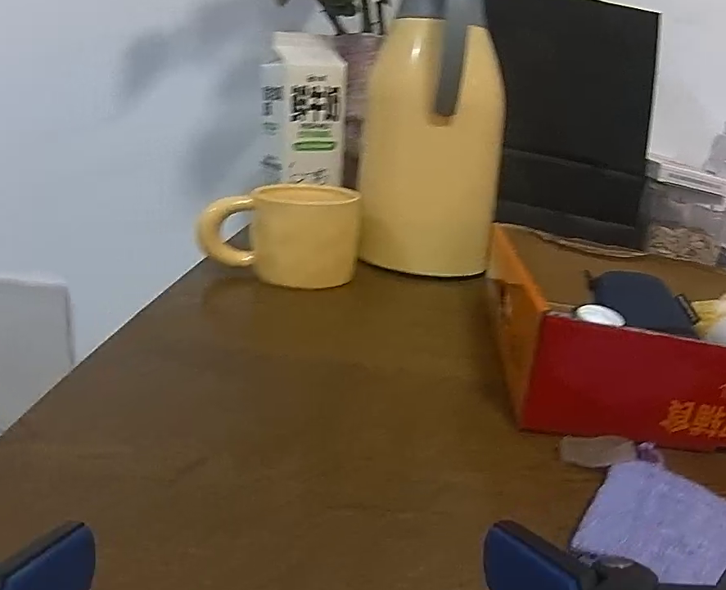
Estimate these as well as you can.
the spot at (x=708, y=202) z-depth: 634 mm
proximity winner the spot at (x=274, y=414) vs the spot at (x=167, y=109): the spot at (x=274, y=414)
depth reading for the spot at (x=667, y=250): 672 mm
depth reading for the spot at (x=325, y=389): 360 mm
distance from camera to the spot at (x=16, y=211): 899 mm
